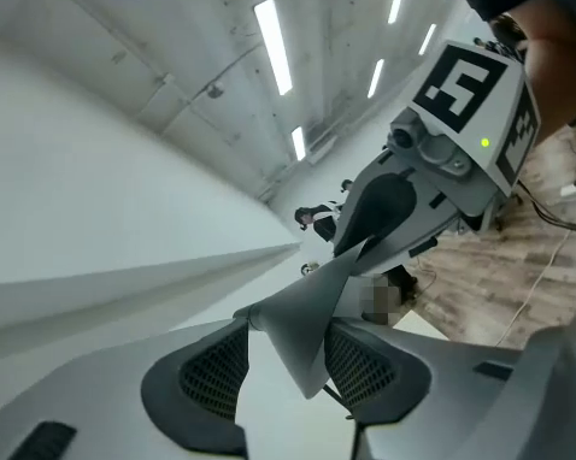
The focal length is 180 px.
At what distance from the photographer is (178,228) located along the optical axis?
0.674 metres

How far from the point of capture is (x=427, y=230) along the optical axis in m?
0.100

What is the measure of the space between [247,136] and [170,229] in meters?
2.809

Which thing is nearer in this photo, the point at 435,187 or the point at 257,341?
the point at 435,187

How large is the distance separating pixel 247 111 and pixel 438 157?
3.053m

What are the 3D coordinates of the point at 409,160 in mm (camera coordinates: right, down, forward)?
(94, -54, 121)

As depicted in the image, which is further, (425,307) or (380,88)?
(380,88)

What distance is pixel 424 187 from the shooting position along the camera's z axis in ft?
0.355

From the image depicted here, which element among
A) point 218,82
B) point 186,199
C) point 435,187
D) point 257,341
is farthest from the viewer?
point 218,82

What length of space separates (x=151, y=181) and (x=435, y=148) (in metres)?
1.027

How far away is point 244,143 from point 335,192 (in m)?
2.824

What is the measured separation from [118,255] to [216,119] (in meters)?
2.467

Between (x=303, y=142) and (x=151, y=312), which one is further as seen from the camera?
(x=303, y=142)

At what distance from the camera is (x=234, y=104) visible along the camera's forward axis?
2.185 metres

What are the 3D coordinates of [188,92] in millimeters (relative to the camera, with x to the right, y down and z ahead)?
(-1053, -1476, 1517)

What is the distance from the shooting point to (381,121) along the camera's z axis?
439.2 cm

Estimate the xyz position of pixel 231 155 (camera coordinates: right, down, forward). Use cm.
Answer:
(-89.6, -119.3, 273.0)

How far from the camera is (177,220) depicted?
706mm

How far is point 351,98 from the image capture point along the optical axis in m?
4.250

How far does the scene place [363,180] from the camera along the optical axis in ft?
0.542

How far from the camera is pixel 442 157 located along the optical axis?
91mm

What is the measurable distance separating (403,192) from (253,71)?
9.290 feet

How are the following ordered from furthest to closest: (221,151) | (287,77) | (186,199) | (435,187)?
(221,151)
(287,77)
(186,199)
(435,187)
